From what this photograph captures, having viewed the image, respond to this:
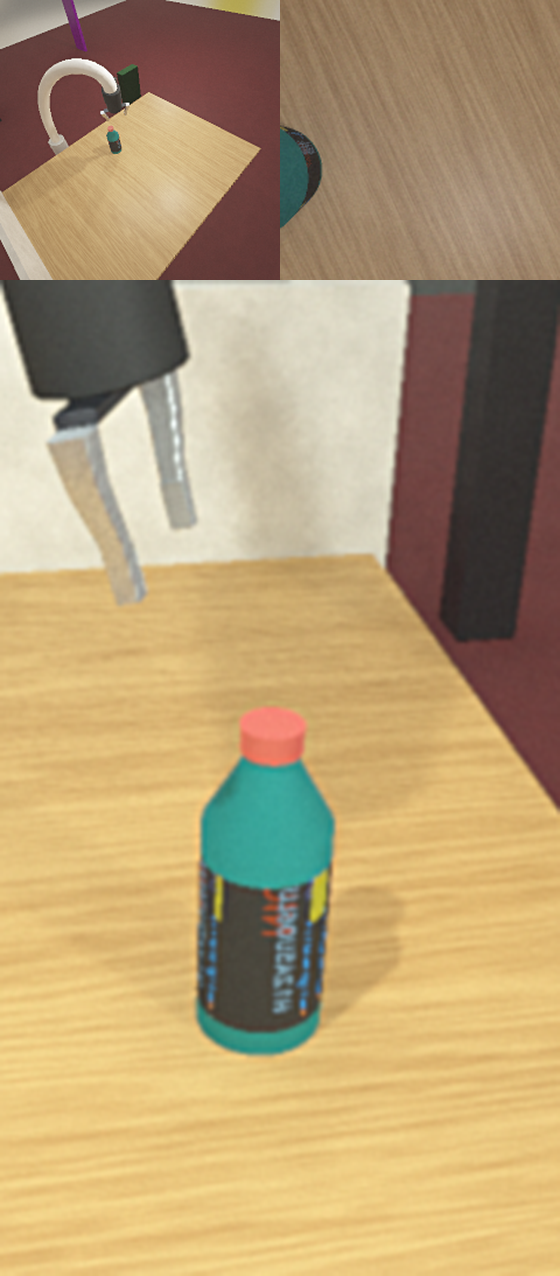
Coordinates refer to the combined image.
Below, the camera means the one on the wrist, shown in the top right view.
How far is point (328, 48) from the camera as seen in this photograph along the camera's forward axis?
15.27 inches

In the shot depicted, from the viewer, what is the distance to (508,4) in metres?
0.40

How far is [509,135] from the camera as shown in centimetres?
40.2

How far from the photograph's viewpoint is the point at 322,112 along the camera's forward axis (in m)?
0.39

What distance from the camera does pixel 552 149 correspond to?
15.96 inches

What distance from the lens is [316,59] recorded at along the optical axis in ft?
1.27

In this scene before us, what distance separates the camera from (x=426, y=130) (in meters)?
0.40

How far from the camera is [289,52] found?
0.39 meters
